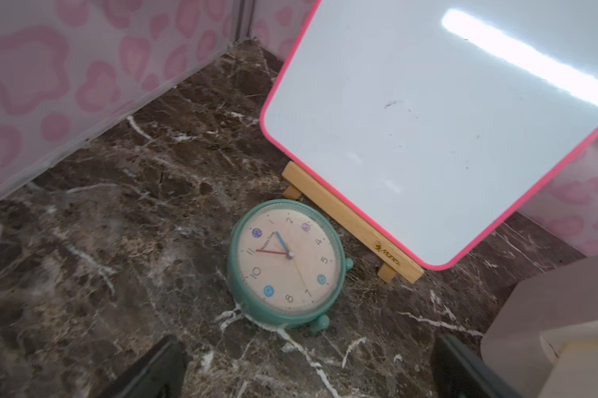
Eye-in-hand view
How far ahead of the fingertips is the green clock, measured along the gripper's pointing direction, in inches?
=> Roughly 6.0 inches.
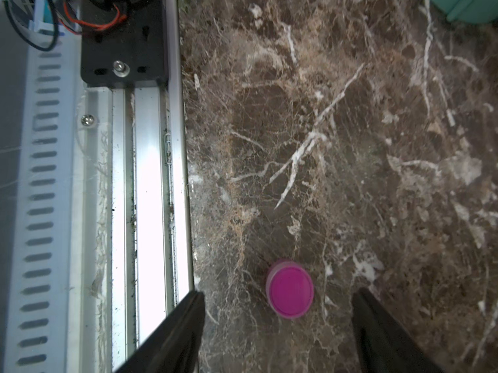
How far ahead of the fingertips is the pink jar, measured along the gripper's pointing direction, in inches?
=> Roughly 1.6 inches.
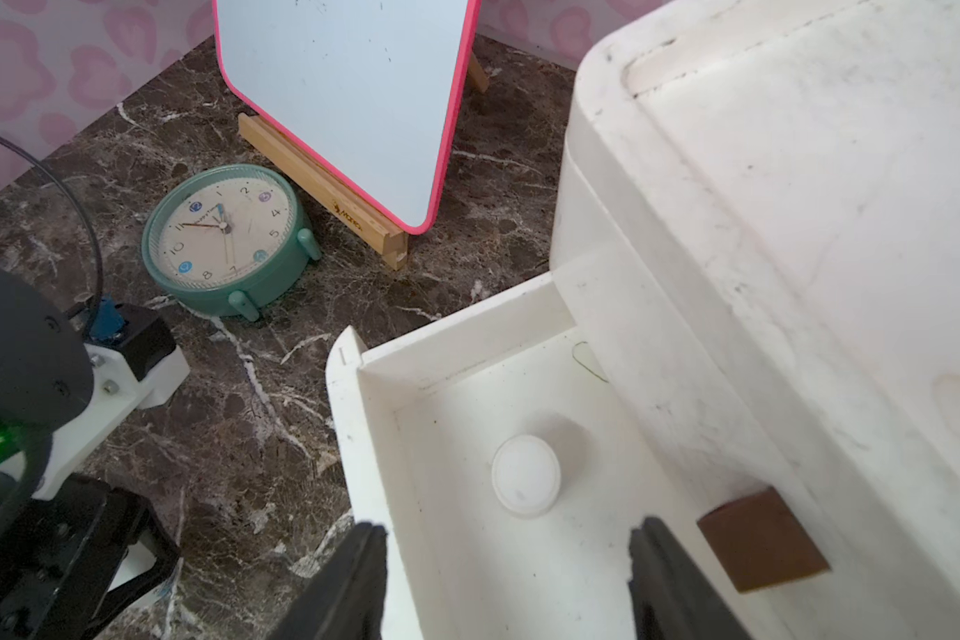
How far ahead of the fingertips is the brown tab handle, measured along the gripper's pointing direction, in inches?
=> Roughly 0.8 inches.
